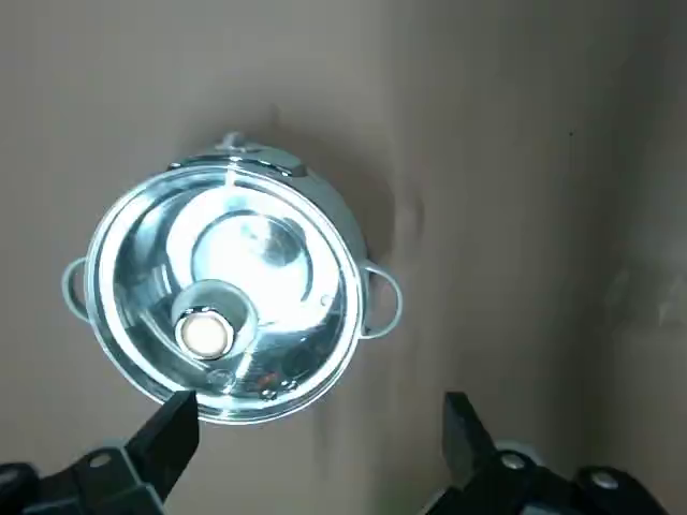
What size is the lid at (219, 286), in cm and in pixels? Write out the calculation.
Actual size ~ 23.8 cm
Opposite edges: (160, 176), (287, 413)
Size in the image = sqrt((287 - 160)**2 + (413 - 176)**2) = 269 px
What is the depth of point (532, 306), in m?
0.502
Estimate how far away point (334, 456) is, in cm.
57.2
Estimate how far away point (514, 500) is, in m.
0.082
